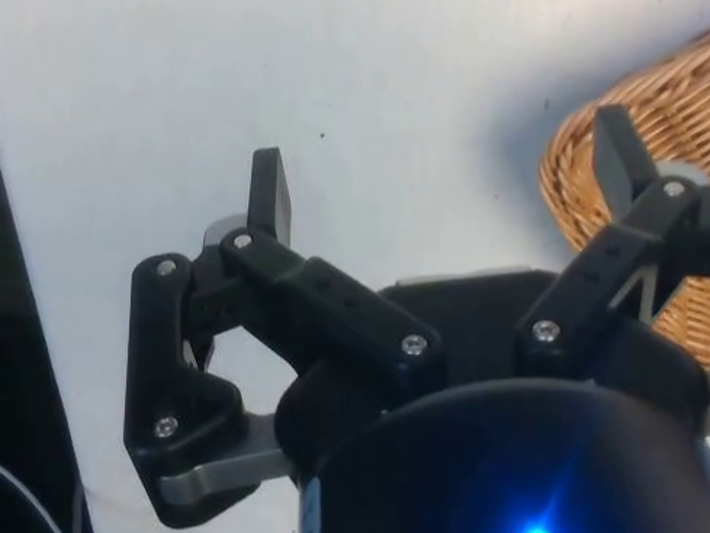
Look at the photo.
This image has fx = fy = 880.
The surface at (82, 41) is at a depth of 447 mm.
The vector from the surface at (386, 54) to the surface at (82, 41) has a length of 155 mm.
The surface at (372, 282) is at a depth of 514 mm.
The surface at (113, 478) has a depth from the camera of 641 mm.
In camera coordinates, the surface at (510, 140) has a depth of 453 mm.
